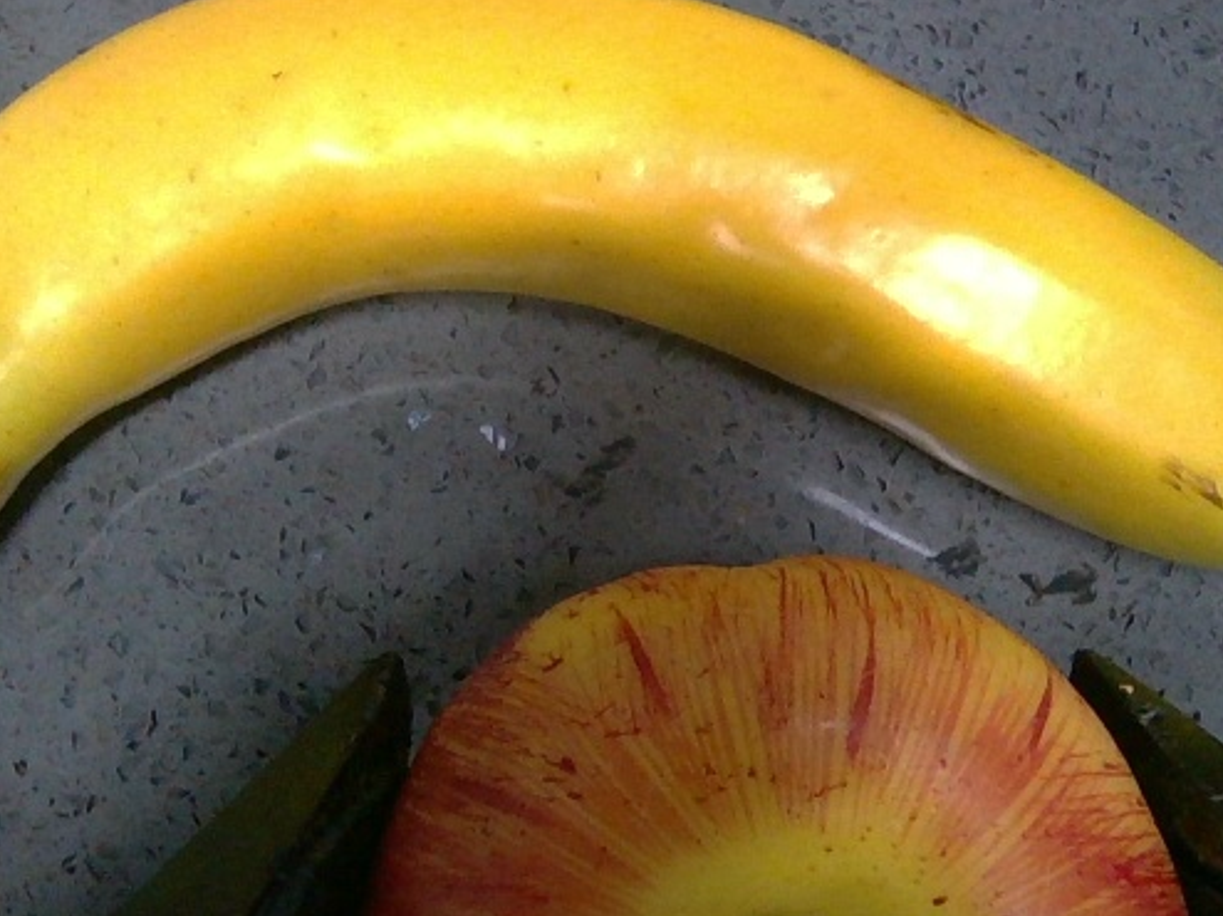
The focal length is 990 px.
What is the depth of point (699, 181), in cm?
11.1
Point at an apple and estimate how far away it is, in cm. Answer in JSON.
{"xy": [781, 825], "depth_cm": 6.9}
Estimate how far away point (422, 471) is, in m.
0.137
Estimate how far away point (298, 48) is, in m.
0.112
